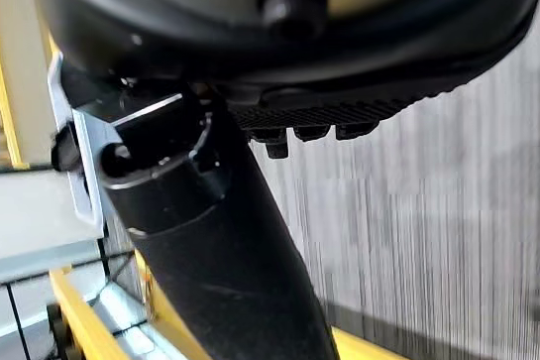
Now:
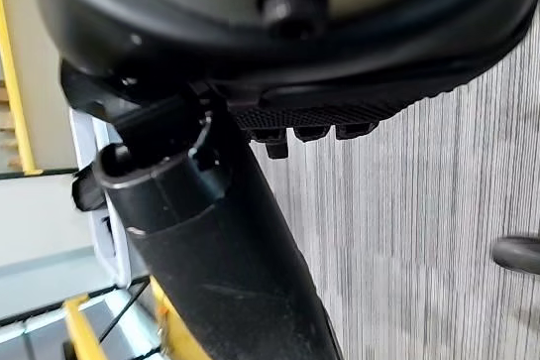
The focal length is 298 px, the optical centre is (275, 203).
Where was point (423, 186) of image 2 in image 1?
hidden
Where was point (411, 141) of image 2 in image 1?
hidden
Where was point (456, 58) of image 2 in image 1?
on the gripper
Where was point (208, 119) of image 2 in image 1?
on the gripper
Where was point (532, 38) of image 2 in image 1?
out of view
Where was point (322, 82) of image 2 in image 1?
on the gripper
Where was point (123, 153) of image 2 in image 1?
on the gripper
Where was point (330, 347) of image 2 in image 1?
on the gripper
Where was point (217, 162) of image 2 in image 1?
on the gripper
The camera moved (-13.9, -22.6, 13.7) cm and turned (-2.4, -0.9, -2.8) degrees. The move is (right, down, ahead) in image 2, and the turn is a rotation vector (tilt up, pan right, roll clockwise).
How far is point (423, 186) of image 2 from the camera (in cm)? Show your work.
Same point in image 1: hidden, so can't triangulate
Depth ≈ 67.0 cm
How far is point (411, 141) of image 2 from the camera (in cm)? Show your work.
Same point in image 1: hidden, so can't triangulate
Depth ≈ 67.2 cm
